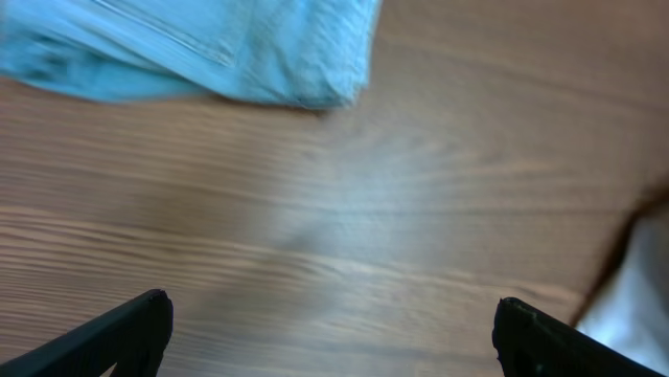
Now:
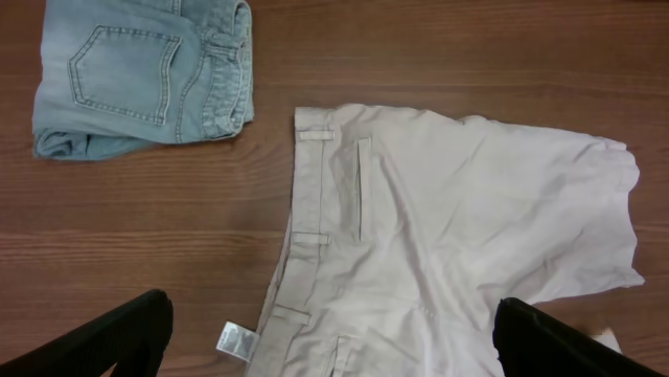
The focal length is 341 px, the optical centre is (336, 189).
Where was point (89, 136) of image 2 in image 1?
[98, 58]
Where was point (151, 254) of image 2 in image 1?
[167, 272]
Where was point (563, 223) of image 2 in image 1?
out of view
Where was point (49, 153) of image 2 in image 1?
[23, 72]
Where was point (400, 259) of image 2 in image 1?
hidden
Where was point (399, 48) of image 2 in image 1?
[567, 32]
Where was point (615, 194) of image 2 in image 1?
out of view
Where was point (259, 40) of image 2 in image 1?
out of view
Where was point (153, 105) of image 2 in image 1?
[216, 28]
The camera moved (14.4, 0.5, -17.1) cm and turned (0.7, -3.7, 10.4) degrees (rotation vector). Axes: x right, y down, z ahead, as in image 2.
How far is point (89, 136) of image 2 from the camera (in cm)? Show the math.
In image 1: (98, 58)
Lens distortion: small
Corrected for the turn = (98, 58) rotated by (-0.7, 3.7, -10.4) degrees = (112, 109)
Disparity in y = 109 - 136 = -27 px
Pixels from centre = 109 - 189 = -80 px
Depth = (focal length * move down - pixels from centre * move ahead) / disparity = (341 * 0.5 - (-80) * (-17.1)) / (-27) = (170.5 - 1368) / (-27) = -1197.5 / (-27) = 44.4 cm
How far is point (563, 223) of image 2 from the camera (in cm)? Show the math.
In image 1: out of view, so can't triangulate
Depth: about 51.0 cm
